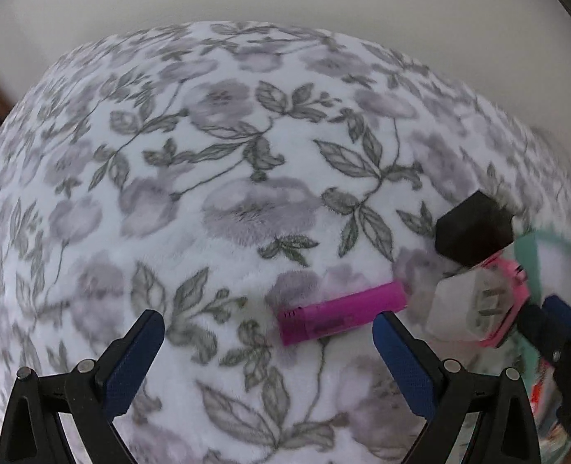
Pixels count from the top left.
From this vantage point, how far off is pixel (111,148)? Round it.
19 cm
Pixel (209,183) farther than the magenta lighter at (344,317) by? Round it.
4 cm
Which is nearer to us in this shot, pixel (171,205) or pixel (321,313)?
pixel (321,313)
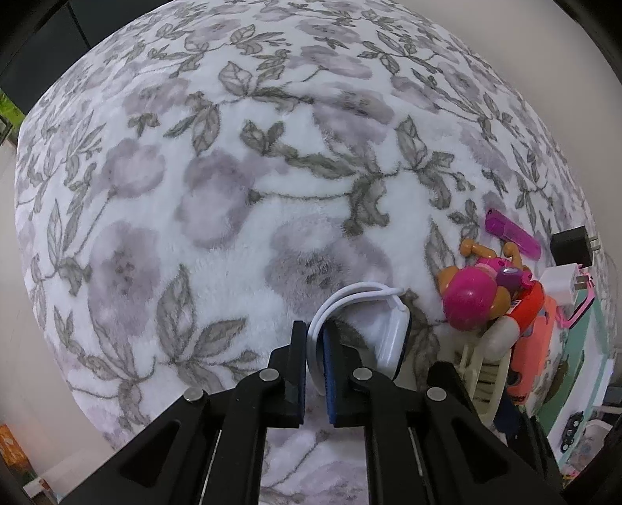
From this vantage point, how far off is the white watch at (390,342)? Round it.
10 cm
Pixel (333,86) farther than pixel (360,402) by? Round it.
10 cm
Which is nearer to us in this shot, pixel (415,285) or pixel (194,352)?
pixel (194,352)
